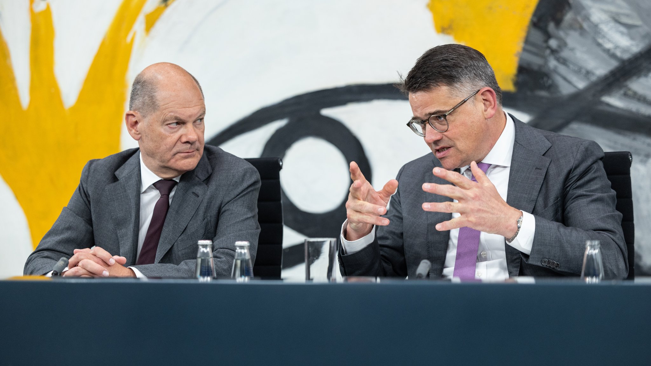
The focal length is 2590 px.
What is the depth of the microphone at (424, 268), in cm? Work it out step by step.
Edge pixels: (426, 259), (419, 279)
Physical size across the view ≈ 4.3 cm
Size in the image = √((426 - 419)² + (279 - 259)²) = 21 px
Distance = focal length × physical size / size in the image = 2590 × 4.3 / 21 = 530.3 cm
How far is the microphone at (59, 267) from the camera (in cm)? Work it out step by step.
Edge pixels: (66, 258), (52, 276)
Physical size across the view ≈ 4.7 cm
Size in the image = √((66 - 52)² + (276 - 258)²) = 23 px
Distance = focal length × physical size / size in the image = 2590 × 4.7 / 23 = 529.3 cm
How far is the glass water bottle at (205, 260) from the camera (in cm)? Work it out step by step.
Edge pixels: (205, 239), (205, 281)
Physical size across the view ≈ 8.1 cm
Size in the image = 281 - 239 = 42 px
Distance = focal length × physical size / size in the image = 2590 × 8.1 / 42 = 499.5 cm
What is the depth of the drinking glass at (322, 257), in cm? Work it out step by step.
Edge pixels: (322, 238), (322, 281)
Physical size across the view ≈ 8.5 cm
Size in the image = 281 - 238 = 43 px
Distance = focal length × physical size / size in the image = 2590 × 8.5 / 43 = 512.0 cm
